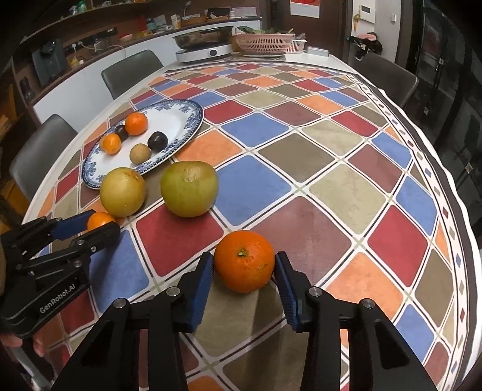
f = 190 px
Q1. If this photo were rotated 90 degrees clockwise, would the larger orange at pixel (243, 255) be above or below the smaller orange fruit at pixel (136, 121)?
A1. below

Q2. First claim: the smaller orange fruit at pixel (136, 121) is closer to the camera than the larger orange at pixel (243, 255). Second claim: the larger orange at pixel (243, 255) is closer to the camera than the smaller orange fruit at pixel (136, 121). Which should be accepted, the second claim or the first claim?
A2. the second claim

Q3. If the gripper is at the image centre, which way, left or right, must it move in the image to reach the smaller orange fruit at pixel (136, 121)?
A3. left

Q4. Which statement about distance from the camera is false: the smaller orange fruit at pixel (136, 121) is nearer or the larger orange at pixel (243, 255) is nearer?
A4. the smaller orange fruit is nearer

